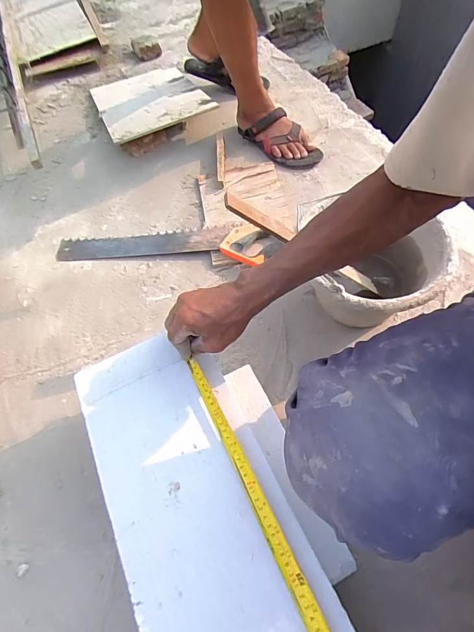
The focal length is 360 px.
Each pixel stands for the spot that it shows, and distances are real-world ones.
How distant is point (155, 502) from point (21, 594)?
28.5 cm

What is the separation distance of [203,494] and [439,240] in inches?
21.17

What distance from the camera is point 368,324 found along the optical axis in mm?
688

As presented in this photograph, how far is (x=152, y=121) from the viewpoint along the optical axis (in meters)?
1.026

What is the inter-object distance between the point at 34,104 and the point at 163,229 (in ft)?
2.868

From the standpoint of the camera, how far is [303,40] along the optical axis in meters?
2.039

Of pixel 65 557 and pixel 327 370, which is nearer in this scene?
pixel 327 370

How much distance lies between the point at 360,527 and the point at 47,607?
21.16 inches

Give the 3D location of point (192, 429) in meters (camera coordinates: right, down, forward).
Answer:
(-0.059, 0.152, 0.482)

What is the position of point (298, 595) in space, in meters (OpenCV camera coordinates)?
(0.063, 0.290, 0.375)

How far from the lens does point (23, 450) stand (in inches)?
25.07

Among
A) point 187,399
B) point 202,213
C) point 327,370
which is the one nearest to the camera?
point 327,370

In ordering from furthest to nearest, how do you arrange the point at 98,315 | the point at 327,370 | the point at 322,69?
the point at 322,69
the point at 98,315
the point at 327,370

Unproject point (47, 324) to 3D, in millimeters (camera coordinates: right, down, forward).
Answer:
(-403, 19, 771)

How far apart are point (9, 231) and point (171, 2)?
1760 millimetres

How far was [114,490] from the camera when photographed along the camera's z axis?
451 millimetres

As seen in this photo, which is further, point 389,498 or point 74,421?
point 74,421

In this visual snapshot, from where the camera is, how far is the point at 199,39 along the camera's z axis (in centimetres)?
110.0

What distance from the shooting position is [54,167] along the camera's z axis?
106.3 centimetres

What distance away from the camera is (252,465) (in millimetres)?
441

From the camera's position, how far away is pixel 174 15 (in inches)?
69.30

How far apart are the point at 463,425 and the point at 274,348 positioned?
1.589 feet

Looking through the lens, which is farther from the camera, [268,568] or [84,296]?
[84,296]
